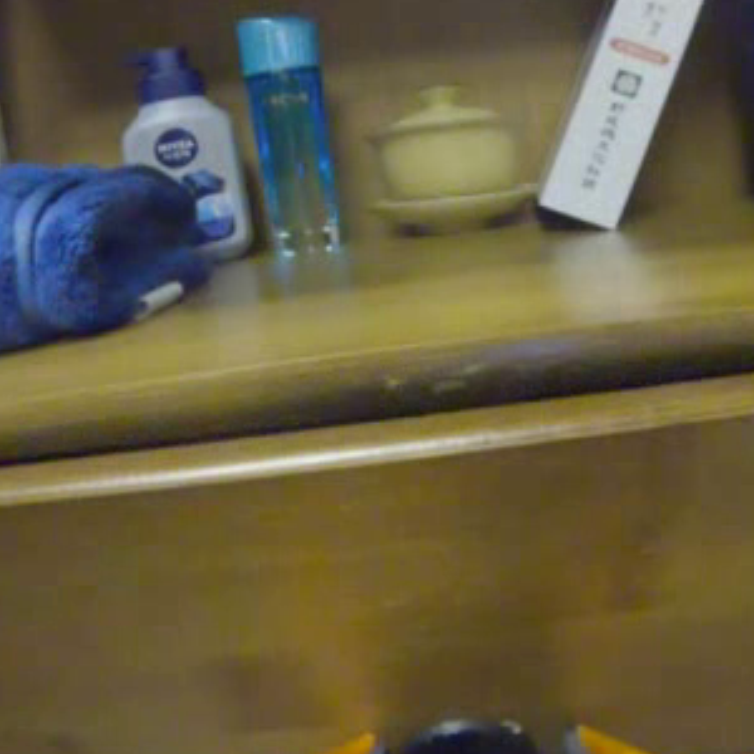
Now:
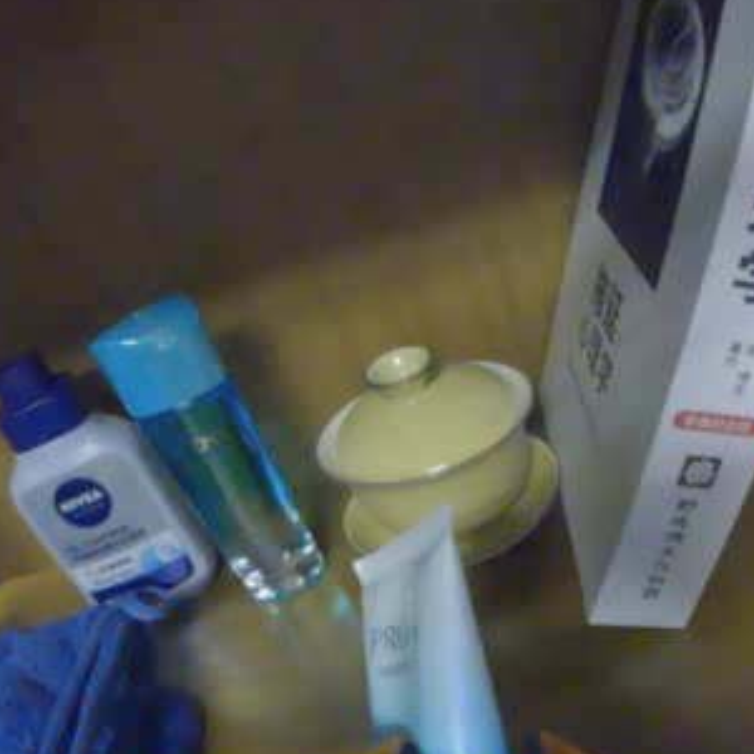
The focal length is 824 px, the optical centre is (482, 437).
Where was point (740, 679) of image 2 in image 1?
[644, 235]
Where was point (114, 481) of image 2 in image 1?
[205, 135]
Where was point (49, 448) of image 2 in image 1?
[167, 104]
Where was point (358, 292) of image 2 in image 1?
[417, 92]
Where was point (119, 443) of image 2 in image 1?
[220, 109]
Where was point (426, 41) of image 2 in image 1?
out of view
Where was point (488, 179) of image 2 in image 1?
[527, 33]
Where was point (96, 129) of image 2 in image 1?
out of view
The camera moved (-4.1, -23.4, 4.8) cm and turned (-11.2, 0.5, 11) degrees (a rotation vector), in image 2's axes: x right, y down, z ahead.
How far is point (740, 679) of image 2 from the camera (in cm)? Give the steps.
Match in image 1: (644, 235)
Lens distortion: too large to triangulate
Estimated depth ≈ 22.6 cm
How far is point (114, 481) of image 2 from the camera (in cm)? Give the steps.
Match in image 1: (205, 135)
Lens distortion: too large to triangulate
Estimated depth ≈ 29.6 cm
